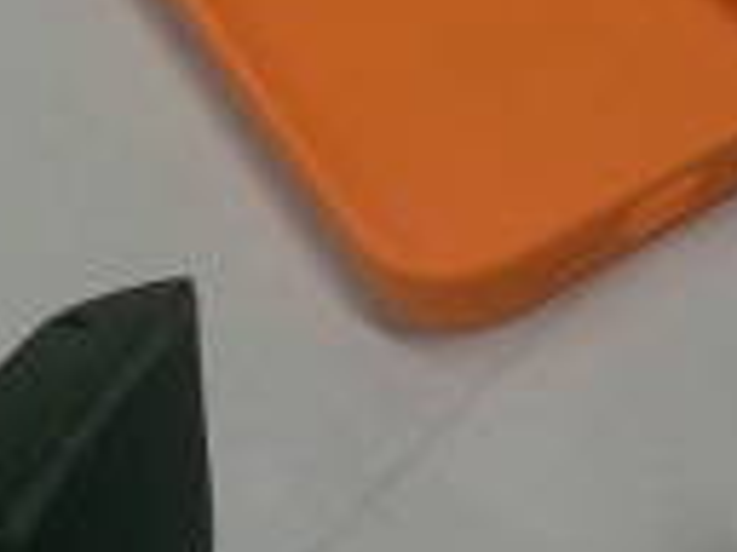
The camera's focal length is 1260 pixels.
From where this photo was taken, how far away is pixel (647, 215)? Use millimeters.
approx. 163 millimeters

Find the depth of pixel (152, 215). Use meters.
approx. 0.190 meters

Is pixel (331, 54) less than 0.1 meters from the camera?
no

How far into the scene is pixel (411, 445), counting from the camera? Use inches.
approx. 6.1 inches

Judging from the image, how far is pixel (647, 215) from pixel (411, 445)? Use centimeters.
approx. 4.3 centimeters

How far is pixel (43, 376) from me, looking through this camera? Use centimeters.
approx. 8.4 centimeters

